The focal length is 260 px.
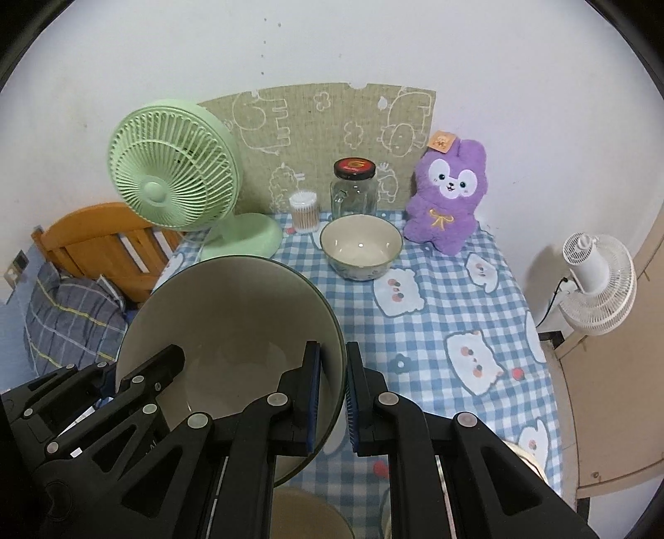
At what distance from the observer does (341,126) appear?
1.305ft

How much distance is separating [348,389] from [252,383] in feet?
0.271

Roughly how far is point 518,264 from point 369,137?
0.584 meters

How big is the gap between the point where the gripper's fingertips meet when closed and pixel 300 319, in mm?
25

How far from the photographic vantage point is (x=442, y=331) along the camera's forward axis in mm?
346

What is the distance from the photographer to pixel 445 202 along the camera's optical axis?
38.9 centimetres

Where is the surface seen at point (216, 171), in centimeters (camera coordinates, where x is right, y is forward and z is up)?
(-13.5, 26.0, 13.6)

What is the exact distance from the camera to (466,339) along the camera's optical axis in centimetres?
33.3

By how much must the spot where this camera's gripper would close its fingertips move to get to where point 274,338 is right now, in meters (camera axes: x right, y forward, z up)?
(-0.035, 0.022, 0.004)

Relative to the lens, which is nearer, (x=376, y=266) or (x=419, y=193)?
(x=376, y=266)

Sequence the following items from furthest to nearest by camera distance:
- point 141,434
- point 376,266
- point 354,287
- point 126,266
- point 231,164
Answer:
1. point 126,266
2. point 354,287
3. point 376,266
4. point 231,164
5. point 141,434

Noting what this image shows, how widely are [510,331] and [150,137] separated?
56.5 cm

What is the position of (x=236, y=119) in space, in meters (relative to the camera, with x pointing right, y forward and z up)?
(-0.174, 0.383, 0.311)

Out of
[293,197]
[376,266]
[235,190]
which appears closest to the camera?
[235,190]

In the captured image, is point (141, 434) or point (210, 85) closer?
point (141, 434)

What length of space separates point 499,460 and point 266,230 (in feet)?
1.618

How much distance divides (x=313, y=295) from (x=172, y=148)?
247 mm

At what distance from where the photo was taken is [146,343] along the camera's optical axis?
0.121m

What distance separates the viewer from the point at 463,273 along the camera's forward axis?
41.2 cm

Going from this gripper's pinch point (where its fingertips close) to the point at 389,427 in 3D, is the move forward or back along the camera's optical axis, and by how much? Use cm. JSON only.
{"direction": "back", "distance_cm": 6.0}

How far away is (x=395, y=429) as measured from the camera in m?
0.066

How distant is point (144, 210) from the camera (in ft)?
0.920

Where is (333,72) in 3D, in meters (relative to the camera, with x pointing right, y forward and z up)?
(0.006, 0.317, 0.356)

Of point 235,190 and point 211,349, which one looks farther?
point 235,190

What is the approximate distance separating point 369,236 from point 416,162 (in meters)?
0.189

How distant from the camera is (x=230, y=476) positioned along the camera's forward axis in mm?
46

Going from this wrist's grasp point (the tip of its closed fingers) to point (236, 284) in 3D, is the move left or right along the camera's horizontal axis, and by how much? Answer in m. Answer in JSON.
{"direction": "left", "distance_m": 0.057}
